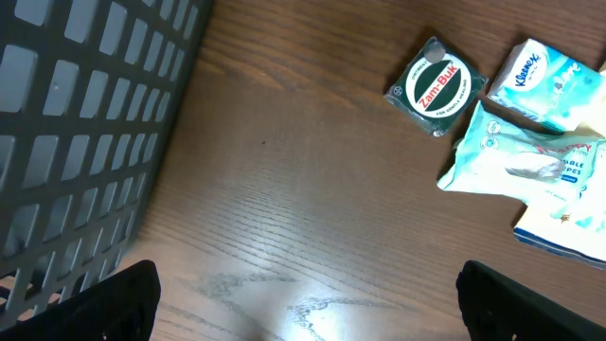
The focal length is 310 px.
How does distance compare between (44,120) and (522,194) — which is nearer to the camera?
(44,120)

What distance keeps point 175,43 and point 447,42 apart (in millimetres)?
238

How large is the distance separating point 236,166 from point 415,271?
207 mm

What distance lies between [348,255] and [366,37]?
0.212 metres

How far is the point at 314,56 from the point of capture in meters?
0.293

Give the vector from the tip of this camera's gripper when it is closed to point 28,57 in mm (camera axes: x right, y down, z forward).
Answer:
(-108, -78, 24)

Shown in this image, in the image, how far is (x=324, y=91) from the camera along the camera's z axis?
29.5cm

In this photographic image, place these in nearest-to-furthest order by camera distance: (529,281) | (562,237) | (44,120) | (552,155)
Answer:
1. (44,120)
2. (552,155)
3. (562,237)
4. (529,281)

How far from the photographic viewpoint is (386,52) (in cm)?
28.9

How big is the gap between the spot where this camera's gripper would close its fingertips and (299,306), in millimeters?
245

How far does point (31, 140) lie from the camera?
134 mm

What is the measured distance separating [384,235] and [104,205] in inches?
9.49

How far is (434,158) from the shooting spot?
0.967 feet

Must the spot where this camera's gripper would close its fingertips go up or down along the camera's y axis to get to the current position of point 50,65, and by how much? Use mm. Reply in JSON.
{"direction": "up", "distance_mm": 79}

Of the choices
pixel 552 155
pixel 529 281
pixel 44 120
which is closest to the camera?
pixel 44 120

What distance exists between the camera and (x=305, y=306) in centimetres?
31.6

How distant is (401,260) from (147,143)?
25.7 centimetres

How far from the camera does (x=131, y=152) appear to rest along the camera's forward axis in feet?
0.743

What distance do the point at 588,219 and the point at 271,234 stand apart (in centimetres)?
29.1

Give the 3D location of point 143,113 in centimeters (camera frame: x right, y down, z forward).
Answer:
(-11.8, -4.2, 22.3)

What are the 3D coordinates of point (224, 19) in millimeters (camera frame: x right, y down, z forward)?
(-78, -146, 295)

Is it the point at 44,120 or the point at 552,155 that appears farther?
the point at 552,155

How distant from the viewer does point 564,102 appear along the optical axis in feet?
0.843

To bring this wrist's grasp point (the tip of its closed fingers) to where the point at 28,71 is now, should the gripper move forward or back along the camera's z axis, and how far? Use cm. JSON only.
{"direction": "forward", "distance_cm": 2.6}

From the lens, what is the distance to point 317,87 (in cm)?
29.6

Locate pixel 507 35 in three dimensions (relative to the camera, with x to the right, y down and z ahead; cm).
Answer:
(18.7, -12.5, 28.1)

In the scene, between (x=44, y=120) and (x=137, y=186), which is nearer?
(x=44, y=120)
